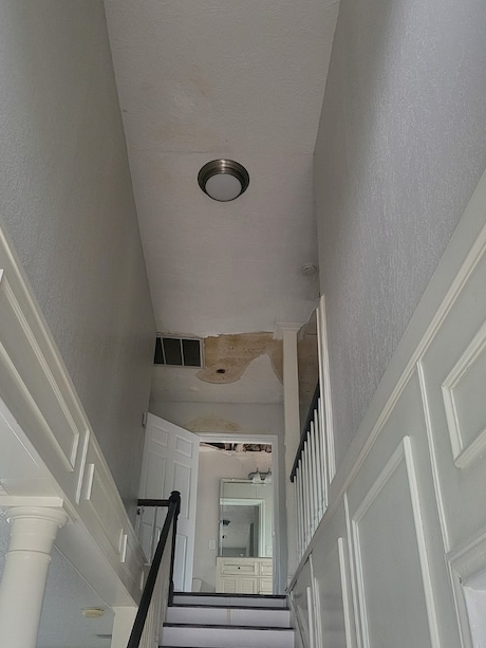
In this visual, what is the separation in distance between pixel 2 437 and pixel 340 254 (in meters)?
2.01

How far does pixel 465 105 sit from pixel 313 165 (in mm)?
2829

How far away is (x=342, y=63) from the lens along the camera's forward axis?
10.7 feet

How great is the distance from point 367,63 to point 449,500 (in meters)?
2.11

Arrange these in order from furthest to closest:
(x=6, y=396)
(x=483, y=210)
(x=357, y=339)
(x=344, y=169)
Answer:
(x=344, y=169)
(x=357, y=339)
(x=6, y=396)
(x=483, y=210)

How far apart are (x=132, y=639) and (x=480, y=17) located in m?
2.87

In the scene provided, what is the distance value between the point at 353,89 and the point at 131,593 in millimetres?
3467

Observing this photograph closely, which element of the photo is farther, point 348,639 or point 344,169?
point 344,169

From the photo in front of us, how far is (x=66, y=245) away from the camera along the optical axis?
8.21 ft

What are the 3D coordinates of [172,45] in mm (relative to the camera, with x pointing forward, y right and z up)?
(3500, -424, 1664)

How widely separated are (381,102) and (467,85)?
0.98 metres

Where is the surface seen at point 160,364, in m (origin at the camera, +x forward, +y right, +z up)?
(6.41, -0.94, -0.46)

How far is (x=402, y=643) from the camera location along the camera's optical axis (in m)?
1.61

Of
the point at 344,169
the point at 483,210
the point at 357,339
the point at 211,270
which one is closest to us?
the point at 483,210

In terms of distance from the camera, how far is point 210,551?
307 inches

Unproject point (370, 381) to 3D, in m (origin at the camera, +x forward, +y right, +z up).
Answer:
(2.30, 0.51, -0.23)

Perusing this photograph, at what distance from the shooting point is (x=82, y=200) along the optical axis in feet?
9.27

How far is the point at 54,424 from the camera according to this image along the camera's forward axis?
221 cm

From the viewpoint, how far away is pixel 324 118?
3.78 meters

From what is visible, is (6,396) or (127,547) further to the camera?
(127,547)

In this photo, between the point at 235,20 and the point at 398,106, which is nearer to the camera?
the point at 398,106

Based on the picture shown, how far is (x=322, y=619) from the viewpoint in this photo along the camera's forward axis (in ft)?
9.58

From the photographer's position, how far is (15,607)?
2102 mm
